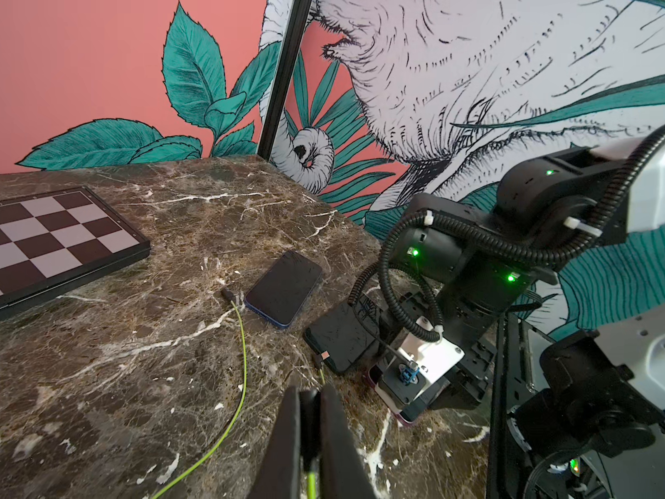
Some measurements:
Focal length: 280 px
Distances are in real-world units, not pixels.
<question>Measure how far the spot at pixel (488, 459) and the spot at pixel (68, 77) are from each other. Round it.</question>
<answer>77 cm</answer>
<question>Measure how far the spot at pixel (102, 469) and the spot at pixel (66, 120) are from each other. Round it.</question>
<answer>50 cm</answer>
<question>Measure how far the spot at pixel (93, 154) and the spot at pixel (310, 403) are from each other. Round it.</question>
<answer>63 cm</answer>
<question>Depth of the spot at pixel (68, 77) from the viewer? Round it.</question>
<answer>40 cm</answer>
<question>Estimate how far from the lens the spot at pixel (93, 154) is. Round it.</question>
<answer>48 cm</answer>
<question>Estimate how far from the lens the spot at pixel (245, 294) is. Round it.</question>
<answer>39 cm</answer>
